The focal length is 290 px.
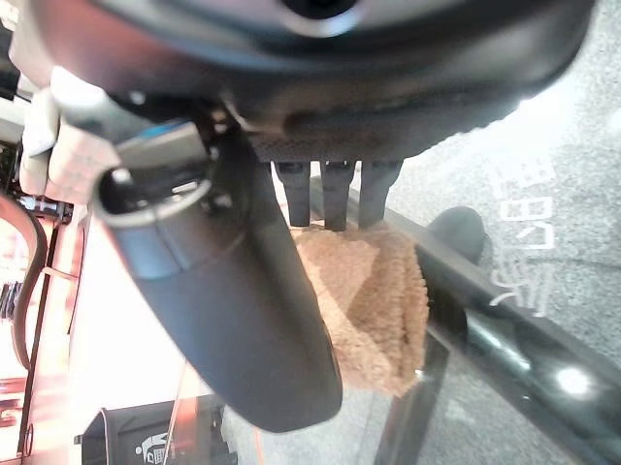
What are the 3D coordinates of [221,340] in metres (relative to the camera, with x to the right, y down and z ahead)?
(-0.021, 0.024, 0.069)

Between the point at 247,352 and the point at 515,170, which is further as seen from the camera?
the point at 515,170

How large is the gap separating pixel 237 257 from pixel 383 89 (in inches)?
1.62

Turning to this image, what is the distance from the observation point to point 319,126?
0.187 feet

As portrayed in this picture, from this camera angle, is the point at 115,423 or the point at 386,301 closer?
the point at 386,301

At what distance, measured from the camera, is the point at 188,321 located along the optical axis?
0.064 metres

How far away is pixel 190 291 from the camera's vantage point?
0.060m

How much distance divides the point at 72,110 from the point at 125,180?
14 mm

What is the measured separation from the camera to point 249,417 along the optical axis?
0.280 feet

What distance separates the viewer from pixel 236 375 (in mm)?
76

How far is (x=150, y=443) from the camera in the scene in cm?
63.6

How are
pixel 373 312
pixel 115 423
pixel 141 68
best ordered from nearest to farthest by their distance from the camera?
pixel 141 68 < pixel 373 312 < pixel 115 423

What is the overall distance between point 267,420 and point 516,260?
0.167 metres

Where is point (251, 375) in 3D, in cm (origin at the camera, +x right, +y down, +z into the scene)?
(-1.5, 3.6, 7.7)

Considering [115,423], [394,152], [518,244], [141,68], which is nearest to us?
[141,68]

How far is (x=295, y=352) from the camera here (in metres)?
0.078

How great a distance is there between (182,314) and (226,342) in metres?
0.013

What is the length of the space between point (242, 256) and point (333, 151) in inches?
1.22

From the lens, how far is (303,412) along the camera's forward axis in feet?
0.291

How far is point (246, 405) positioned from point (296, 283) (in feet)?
0.128

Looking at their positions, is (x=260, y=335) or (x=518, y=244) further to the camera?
(x=518, y=244)

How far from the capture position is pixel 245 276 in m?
0.063

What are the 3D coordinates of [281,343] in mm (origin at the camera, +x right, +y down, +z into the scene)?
(-7, 27, 75)
